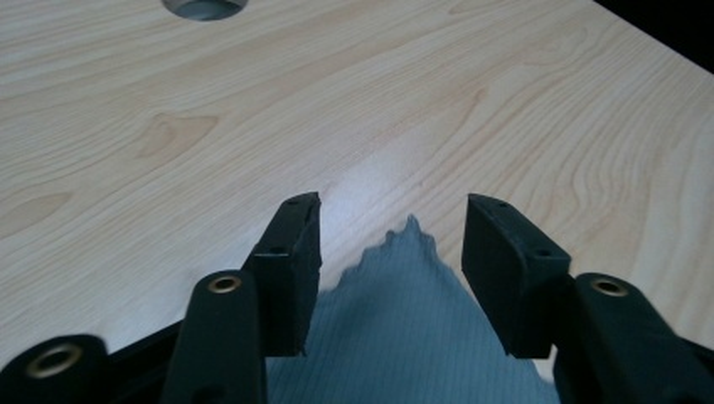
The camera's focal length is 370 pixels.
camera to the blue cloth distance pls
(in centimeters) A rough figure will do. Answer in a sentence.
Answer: I'd estimate 14 cm.
